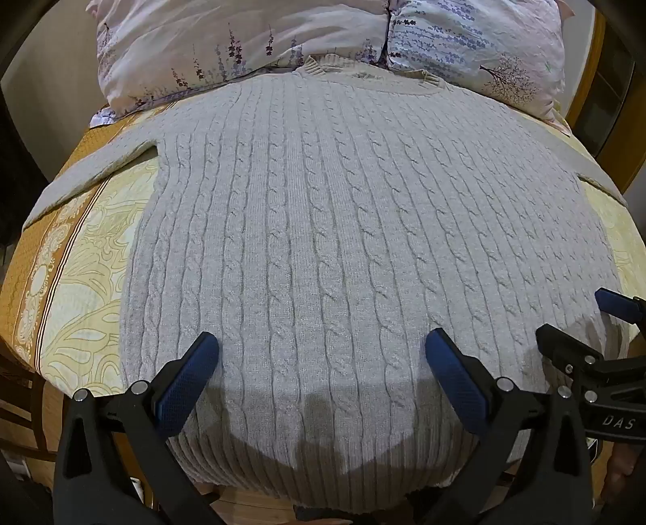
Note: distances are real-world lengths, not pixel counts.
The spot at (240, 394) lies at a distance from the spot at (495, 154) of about 28.3 cm.
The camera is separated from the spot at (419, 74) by 27.8 cm.
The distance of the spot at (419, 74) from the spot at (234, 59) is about 27.9 cm.
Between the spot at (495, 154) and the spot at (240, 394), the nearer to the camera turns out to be the spot at (240, 394).
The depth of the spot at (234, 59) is 25.8 cm.
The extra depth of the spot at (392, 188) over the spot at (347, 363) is 5.3 cm.
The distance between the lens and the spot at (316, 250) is 13.1 cm.
